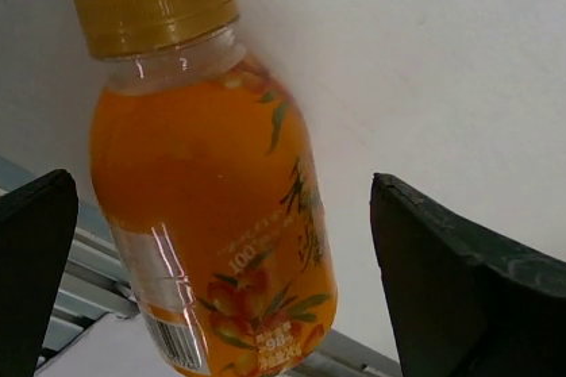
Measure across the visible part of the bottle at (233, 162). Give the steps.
Physical size ≈ 5.9 cm
Edge pixels: (95, 190), (310, 147)
Apparent size = √((310 - 95)² + (190 - 147)²) = 219 px
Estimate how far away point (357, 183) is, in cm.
21.5
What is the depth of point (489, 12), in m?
0.18
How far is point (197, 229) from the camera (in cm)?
13.3
